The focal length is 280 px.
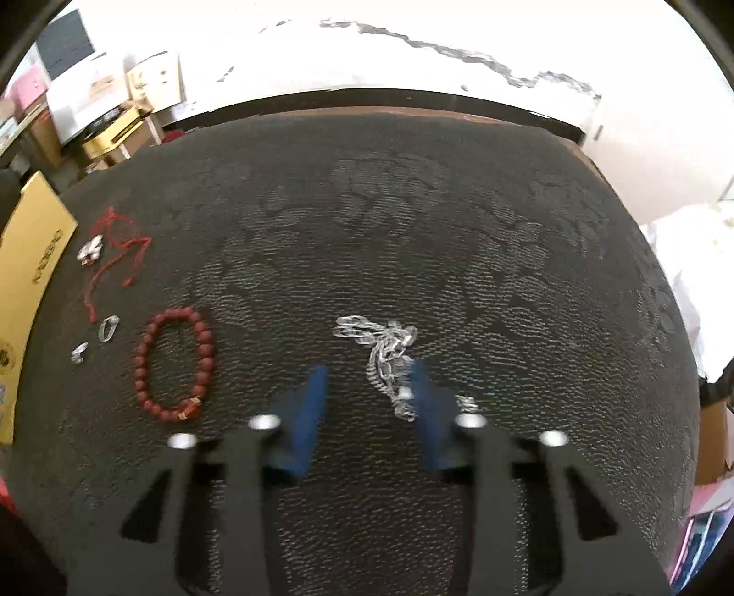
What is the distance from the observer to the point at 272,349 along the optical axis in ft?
0.436

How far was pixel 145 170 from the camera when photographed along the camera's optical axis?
24.0 cm

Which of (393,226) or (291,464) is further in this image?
(393,226)

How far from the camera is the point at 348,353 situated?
0.132 meters

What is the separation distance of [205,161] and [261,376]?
235mm

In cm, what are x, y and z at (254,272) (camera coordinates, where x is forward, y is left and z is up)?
(15.6, 6.7, 1.7)

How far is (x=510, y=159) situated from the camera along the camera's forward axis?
0.215m

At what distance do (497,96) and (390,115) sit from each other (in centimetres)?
131.3

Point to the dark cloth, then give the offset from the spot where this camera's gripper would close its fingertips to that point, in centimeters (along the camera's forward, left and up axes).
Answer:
[413,206], offset (5.0, -2.8, 9.9)

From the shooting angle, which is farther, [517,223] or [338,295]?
[517,223]

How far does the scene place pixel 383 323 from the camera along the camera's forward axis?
0.456 ft

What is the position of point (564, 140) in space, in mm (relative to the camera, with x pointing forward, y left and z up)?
(1122, -1123, 923)

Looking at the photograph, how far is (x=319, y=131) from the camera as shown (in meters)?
0.238

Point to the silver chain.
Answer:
(383, 353)

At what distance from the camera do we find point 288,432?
7.6cm

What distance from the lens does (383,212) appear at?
176 millimetres

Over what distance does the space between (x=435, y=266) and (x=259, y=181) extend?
0.153 metres

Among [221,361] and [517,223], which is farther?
[517,223]
